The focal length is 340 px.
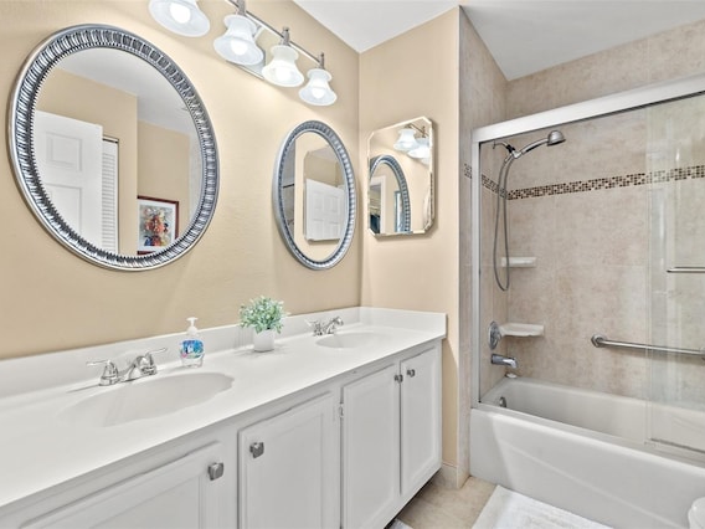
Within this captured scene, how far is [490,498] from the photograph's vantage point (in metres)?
1.80

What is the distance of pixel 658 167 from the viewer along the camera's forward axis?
1.75 metres

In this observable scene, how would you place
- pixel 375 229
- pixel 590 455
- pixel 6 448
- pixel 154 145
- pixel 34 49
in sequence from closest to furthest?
1. pixel 6 448
2. pixel 34 49
3. pixel 154 145
4. pixel 590 455
5. pixel 375 229

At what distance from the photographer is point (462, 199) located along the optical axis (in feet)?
6.48

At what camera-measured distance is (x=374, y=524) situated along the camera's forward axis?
4.56 ft

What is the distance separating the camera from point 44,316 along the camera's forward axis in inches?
42.0

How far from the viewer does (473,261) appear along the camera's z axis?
6.81 feet

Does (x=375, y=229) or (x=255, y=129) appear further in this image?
(x=375, y=229)

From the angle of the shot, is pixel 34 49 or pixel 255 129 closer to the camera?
pixel 34 49

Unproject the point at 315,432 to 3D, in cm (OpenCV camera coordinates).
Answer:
(-12, 56, 115)

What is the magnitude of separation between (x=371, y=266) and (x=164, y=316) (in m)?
1.28

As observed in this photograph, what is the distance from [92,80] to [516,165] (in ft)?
8.41

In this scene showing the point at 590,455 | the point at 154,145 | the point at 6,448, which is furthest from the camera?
the point at 590,455

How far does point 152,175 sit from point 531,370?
8.79ft

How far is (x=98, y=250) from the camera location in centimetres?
118

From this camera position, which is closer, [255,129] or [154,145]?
[154,145]

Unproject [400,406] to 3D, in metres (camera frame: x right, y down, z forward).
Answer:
(0.22, 0.65, 1.57)

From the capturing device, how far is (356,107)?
2336 millimetres

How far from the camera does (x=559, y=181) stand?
8.20 feet

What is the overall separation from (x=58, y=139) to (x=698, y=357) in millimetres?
2770

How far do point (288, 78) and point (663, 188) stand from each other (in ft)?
6.29

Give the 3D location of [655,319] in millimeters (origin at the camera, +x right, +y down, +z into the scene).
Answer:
(1531, 279, 1733)

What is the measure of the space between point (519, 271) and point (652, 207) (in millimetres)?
993
